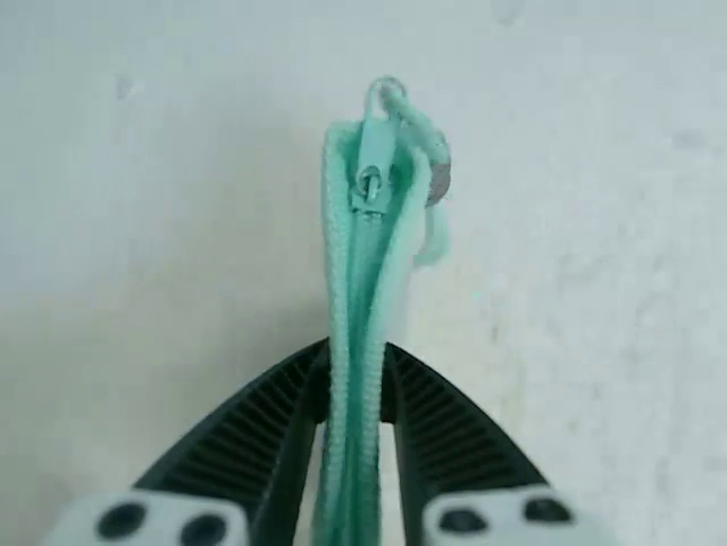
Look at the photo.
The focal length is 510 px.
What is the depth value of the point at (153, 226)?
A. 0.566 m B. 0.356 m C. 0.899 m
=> B. 0.356 m
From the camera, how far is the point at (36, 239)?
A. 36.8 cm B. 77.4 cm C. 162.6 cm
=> A. 36.8 cm
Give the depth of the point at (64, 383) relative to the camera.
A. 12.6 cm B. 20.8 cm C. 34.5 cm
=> C. 34.5 cm
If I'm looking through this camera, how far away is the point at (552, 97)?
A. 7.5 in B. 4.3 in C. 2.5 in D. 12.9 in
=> D. 12.9 in
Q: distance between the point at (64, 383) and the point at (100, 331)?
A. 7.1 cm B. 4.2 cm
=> B. 4.2 cm
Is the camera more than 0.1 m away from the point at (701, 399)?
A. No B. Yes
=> B. Yes
